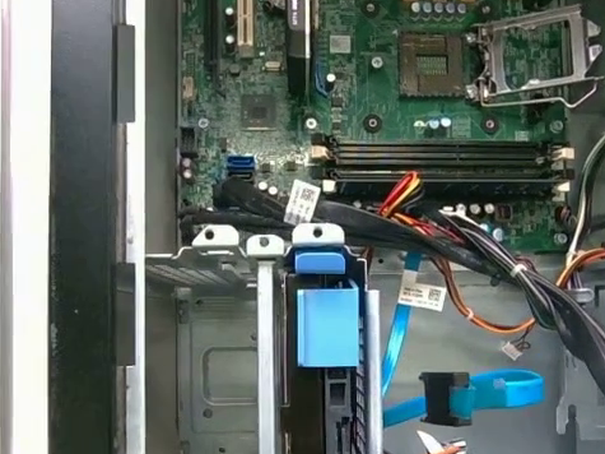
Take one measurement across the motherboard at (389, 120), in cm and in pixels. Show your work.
Physical size ≈ 24.6 cm
Edges: (180, 120), (564, 120)
Size in the image = 564 − 180 = 384 px
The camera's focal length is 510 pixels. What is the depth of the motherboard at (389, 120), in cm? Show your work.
Distance = focal length × physical size / size in the image = 510 × 24.6 / 384 = 32.7 cm
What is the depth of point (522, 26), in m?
0.317
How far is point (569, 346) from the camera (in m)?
0.243
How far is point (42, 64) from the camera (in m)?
0.153
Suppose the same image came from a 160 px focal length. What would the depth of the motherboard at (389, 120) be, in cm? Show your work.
Distance = focal length × physical size / size in the image = 160 × 24.6 / 384 = 10.2 cm
